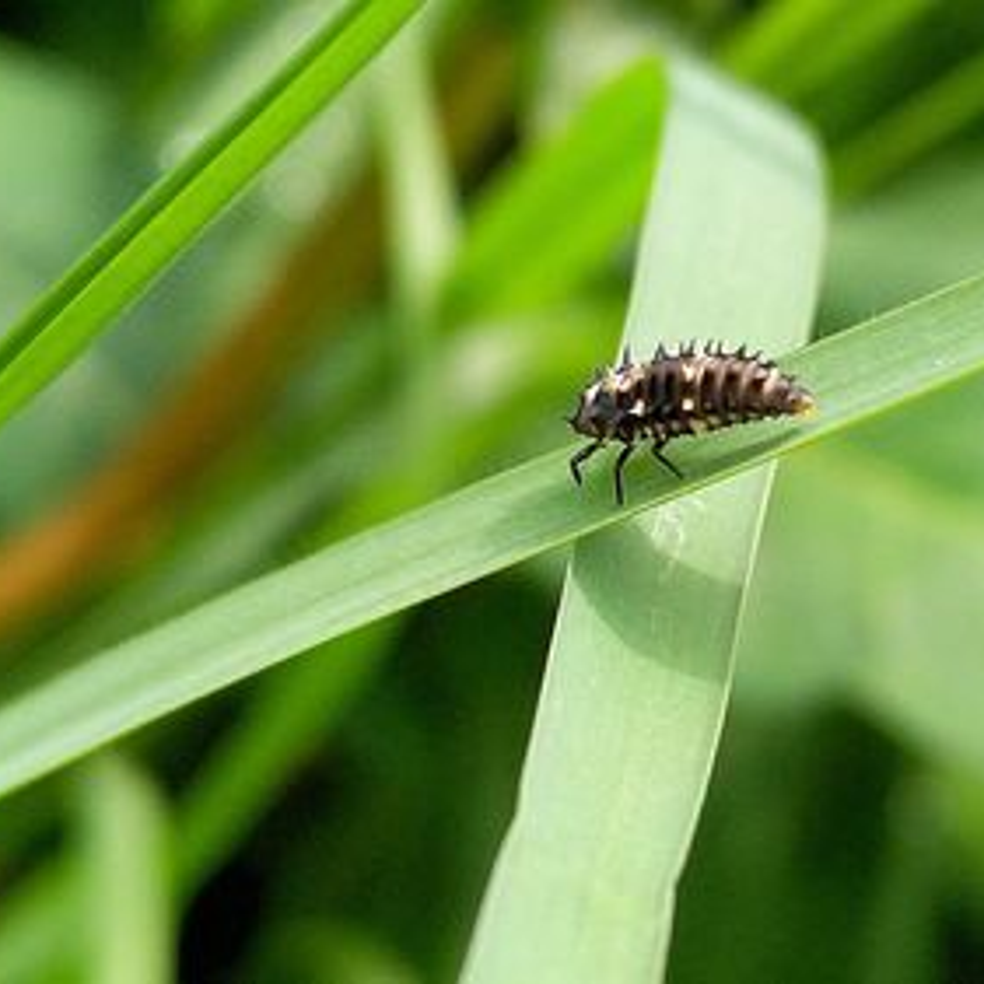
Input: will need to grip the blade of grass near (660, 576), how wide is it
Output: 0.6 centimeters.
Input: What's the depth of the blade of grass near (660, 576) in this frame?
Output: 10.6 centimeters.
